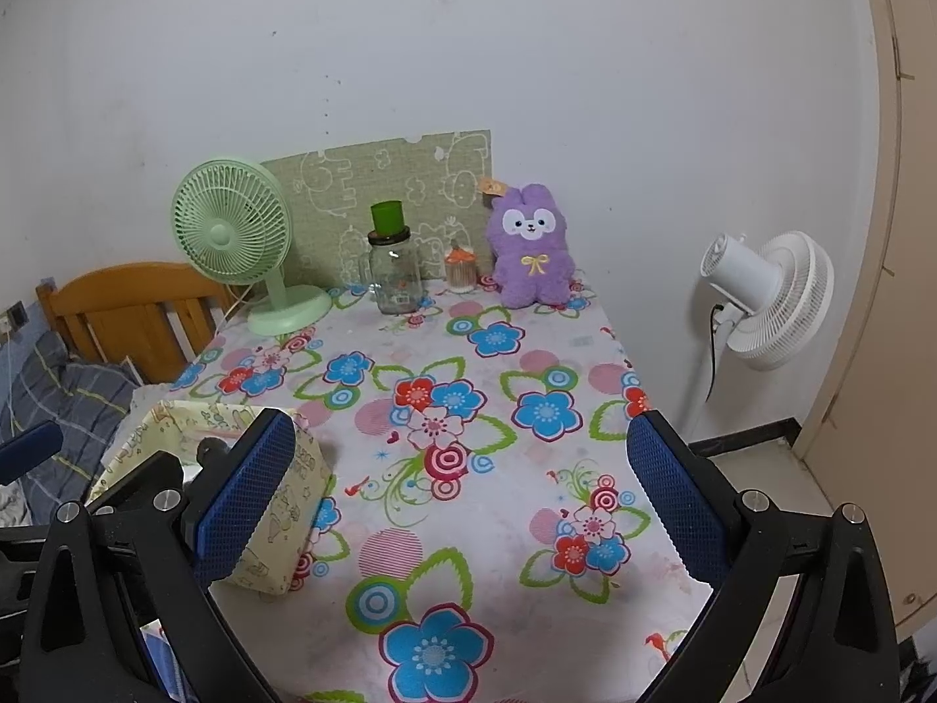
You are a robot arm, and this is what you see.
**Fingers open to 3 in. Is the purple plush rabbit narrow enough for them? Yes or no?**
No.

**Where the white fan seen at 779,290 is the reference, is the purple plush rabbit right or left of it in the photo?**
left

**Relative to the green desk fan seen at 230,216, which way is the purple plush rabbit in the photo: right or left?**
right

